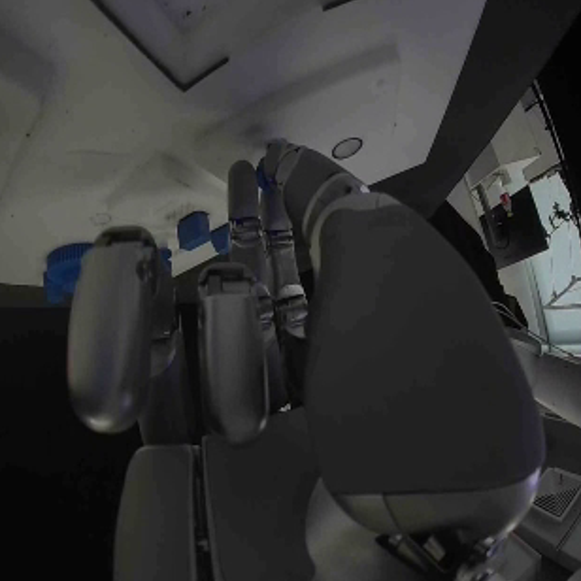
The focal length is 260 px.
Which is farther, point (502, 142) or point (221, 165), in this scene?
point (502, 142)

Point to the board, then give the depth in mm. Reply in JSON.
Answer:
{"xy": [112, 123], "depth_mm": 86}

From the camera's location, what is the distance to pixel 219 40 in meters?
0.057

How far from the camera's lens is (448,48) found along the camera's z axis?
9.0cm

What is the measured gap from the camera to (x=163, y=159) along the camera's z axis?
0.392 ft

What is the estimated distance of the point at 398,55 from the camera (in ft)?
0.298

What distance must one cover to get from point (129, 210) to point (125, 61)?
0.094 m

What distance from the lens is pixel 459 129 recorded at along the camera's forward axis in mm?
179

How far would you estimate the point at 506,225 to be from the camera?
1.296 meters

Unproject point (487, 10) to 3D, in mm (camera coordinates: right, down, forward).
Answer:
(90, -106, 66)

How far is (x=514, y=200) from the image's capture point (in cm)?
117.9

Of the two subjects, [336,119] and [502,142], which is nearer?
[336,119]

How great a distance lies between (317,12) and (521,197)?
181.1cm

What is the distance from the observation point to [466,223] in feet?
4.227

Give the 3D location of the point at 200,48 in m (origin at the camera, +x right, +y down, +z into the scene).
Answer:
(-0.028, -0.053, 0.057)

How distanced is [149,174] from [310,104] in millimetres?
91

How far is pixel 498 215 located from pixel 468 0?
6.151ft

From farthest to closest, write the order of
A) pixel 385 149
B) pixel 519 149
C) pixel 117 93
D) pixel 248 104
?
pixel 519 149, pixel 385 149, pixel 248 104, pixel 117 93
